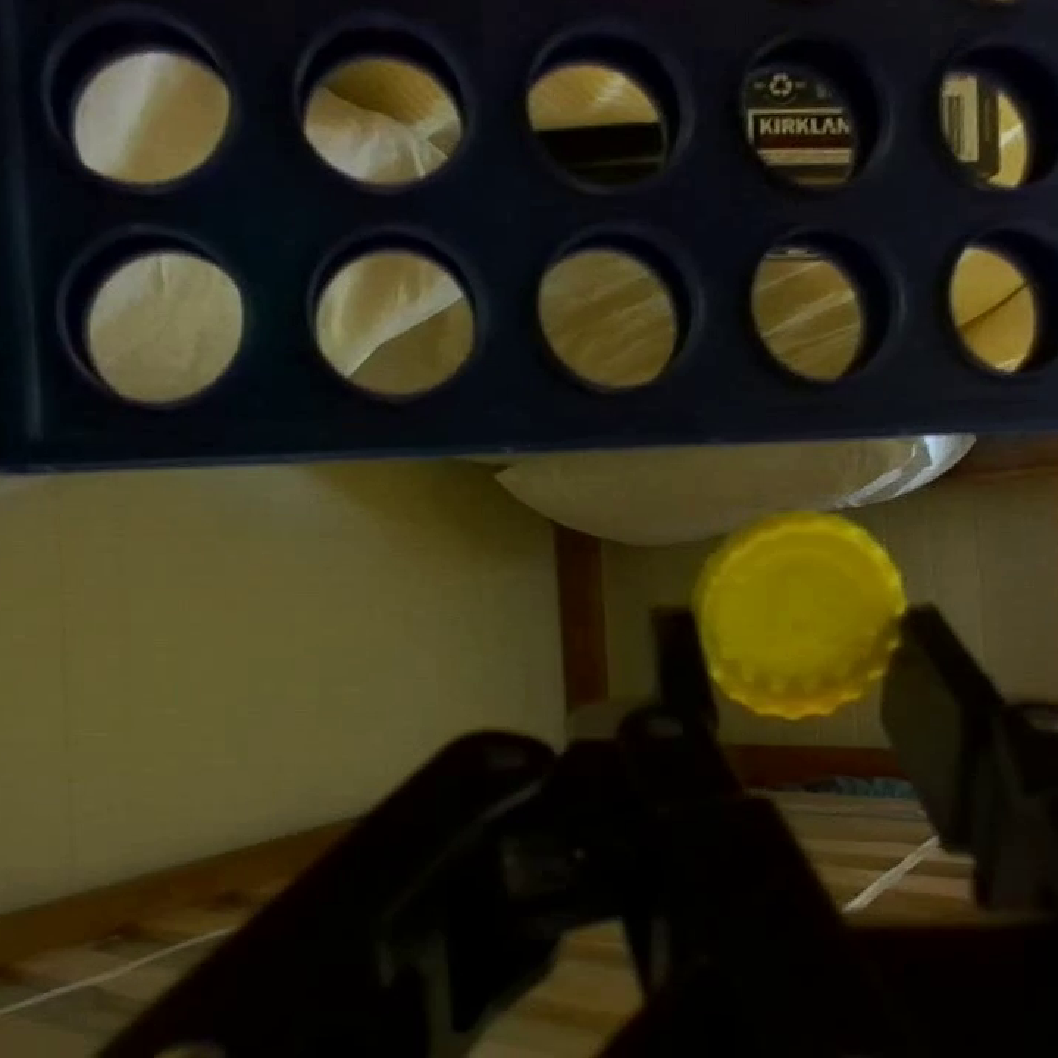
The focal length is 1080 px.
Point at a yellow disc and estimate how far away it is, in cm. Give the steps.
Pixel: (800, 600)
Opposite edges: (780, 517), (824, 713)
Span in pixels = sqrt((824 - 780)^2 + (713 - 517)^2) = 201 px
Actual span: about 3.1 cm
Depth = focal length * actual span / span in pixels = 1080 * 3.1 / 201 = 16.7 cm
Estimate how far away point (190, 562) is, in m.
1.618
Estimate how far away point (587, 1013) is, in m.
0.965
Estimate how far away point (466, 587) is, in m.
2.179
